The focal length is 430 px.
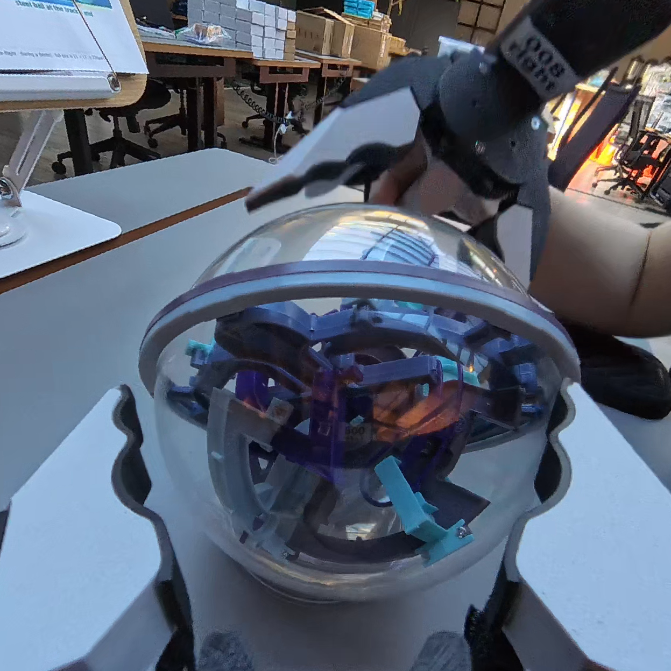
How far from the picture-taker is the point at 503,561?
2.58 inches

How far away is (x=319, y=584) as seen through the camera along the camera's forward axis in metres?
0.142

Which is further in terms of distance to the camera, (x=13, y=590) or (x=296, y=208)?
(x=296, y=208)

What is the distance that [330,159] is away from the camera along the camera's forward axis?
0.221m

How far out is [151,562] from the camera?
6.7 cm

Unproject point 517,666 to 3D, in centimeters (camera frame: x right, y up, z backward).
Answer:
(8.7, -15.8, -18.0)

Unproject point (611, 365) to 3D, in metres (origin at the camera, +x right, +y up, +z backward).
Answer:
(0.272, -0.033, -0.420)

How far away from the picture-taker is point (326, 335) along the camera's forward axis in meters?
0.122

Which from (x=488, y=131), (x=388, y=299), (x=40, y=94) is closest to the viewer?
(x=388, y=299)

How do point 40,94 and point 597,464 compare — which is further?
point 40,94

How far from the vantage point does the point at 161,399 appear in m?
0.144

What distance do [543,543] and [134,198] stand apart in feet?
2.100

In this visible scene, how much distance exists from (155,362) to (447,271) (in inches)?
3.64

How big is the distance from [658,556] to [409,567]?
9.2cm

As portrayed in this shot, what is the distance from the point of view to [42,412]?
0.271m

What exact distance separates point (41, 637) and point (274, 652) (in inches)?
6.12

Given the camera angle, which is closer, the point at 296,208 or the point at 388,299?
the point at 388,299

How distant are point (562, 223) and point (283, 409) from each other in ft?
1.201

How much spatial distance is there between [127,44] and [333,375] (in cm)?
46.7

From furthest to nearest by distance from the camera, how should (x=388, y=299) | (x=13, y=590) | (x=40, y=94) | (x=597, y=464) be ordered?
1. (x=40, y=94)
2. (x=388, y=299)
3. (x=597, y=464)
4. (x=13, y=590)

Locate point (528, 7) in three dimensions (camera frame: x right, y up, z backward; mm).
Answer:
(89, 146, -225)

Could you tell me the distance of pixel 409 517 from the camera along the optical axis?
12.9 centimetres

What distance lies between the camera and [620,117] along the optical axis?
1663mm
